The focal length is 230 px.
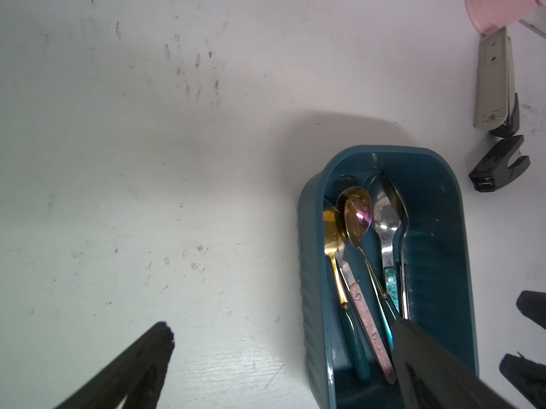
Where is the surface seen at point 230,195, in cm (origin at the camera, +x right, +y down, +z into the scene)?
(-3.9, -0.8, 21.7)

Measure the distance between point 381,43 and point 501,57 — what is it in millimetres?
210

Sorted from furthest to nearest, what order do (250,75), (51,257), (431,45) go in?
(431,45) → (250,75) → (51,257)

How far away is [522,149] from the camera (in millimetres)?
374

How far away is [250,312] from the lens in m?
0.22

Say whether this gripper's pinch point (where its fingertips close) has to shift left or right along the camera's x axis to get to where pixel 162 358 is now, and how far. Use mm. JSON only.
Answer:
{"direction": "left", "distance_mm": 48}

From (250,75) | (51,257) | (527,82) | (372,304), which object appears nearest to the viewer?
(51,257)

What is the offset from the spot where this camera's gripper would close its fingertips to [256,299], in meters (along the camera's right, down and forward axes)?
(-0.020, 0.034, 0.123)

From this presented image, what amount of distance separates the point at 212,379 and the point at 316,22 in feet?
1.17

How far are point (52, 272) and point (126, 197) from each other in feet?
0.22

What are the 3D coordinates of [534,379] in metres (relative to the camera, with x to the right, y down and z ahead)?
(0.143, 0.090, 0.119)

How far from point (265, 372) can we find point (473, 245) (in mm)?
328

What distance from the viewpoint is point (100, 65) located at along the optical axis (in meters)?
0.19

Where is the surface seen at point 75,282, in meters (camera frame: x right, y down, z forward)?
(-0.145, 0.054, 0.178)

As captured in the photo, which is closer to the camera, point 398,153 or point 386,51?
point 398,153

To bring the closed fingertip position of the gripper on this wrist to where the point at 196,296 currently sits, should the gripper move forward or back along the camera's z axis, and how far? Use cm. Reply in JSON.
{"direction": "forward", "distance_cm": 10.7}

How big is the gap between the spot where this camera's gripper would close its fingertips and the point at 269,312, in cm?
13.5

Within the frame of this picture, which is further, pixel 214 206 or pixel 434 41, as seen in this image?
pixel 434 41

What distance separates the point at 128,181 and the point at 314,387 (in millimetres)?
232

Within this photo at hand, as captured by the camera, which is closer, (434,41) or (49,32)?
(49,32)

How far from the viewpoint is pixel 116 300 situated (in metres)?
0.18

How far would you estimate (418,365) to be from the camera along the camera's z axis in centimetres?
7.8

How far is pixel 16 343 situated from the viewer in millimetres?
167

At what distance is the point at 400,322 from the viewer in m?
0.09

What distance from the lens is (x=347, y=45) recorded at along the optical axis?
270mm

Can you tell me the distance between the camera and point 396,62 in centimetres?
29.4

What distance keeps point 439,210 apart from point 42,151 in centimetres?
35.4
